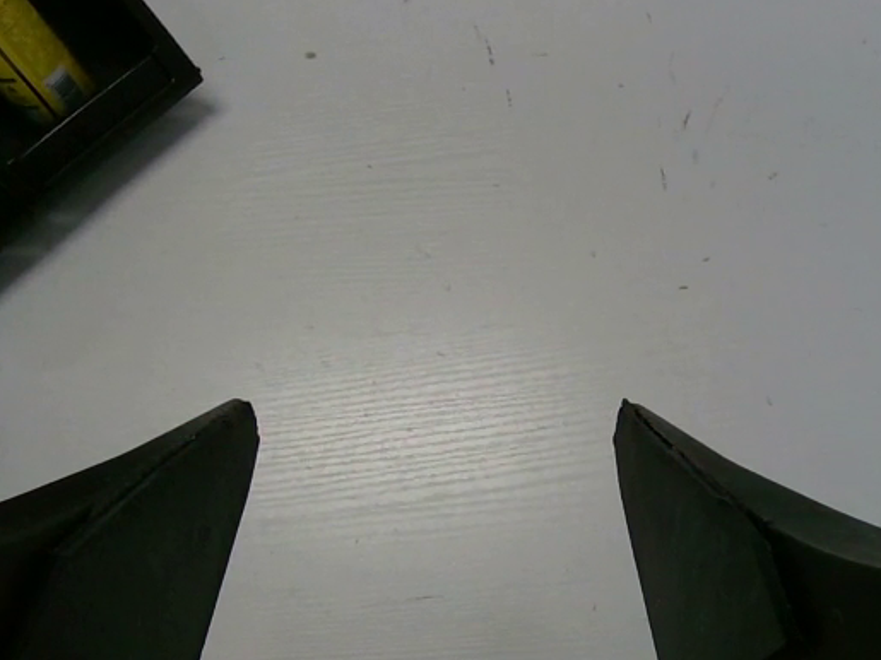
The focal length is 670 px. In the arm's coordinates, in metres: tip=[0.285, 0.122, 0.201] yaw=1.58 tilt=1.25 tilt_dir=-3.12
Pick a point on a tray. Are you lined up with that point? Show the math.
Tray: at (112, 96)
Going straight down, the gripper lands at: (461, 516)
Error right in the image ≈ -0.190 m
Error up in the image ≈ 0.214 m
Image right, in the arm's axes = (cos(yaw), sin(yaw)) = (cos(1.58), sin(1.58)) = (-0.009, 1.000)
Image up, in the arm's axes = (-sin(yaw), cos(yaw)) = (-1.000, -0.009)
Move = error right · image right + error up · image up = -0.190 · (-0.009, 1.000) + 0.214 · (-1.000, -0.009) = (-0.212, -0.192) m
Target = tip + move = (0.285, 0.122) + (-0.212, -0.192) = (0.073, -0.070) m
Length of the move = √((-0.212)² + (-0.192)²) = 0.286 m
Lined up (within 0.02 m)? 0.286 ≥ 0.02, so no
